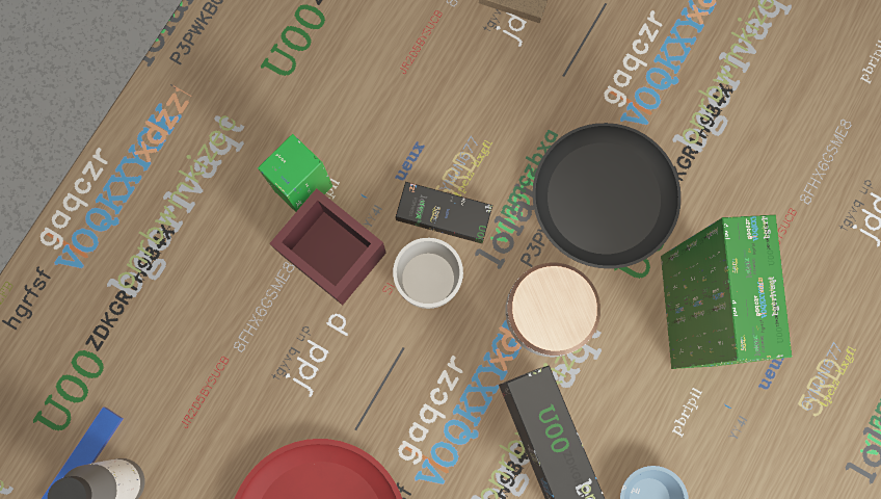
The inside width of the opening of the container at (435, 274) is 5.7 cm.
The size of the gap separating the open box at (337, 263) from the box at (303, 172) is 0.5 cm.
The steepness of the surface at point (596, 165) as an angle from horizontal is 0°.
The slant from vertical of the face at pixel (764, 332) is 90°.
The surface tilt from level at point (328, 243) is 0°.
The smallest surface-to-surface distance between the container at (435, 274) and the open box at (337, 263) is 1.6 cm.
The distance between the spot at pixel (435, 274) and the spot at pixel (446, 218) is 5.4 cm.
